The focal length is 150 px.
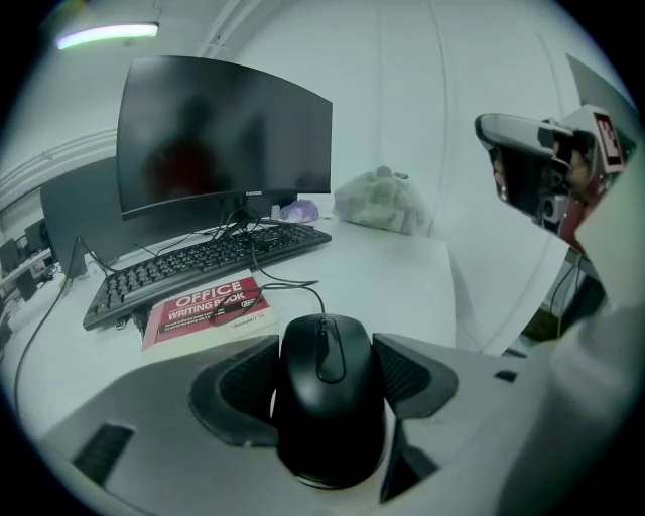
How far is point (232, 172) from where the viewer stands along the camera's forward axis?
1.005 ft

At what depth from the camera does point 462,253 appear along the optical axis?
513 mm

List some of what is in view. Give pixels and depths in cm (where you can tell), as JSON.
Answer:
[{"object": "keyboard", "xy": [201, 267], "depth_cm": 17.4}, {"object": "computer mouse", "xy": [328, 403]}, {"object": "red office writing book", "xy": [207, 308], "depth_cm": 13.1}]

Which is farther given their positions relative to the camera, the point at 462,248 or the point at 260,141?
the point at 462,248

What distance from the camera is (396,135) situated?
20.25 inches

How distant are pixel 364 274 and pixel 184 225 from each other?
47.5cm

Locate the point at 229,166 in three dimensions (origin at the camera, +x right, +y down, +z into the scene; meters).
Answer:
(-0.228, -0.218, 0.295)

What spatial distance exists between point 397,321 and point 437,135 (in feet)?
2.367

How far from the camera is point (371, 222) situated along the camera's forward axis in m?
0.535

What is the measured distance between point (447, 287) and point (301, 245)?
0.905 ft

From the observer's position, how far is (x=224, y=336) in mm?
111

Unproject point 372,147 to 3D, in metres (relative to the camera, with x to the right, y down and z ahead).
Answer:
(0.221, -0.511, 0.595)

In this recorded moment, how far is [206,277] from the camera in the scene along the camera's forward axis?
0.170m

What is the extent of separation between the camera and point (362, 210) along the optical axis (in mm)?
511

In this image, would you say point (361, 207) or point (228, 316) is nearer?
point (228, 316)

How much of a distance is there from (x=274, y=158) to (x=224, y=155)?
0.140 meters

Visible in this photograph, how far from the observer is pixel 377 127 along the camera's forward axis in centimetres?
54.5

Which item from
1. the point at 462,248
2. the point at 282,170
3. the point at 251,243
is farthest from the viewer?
the point at 462,248
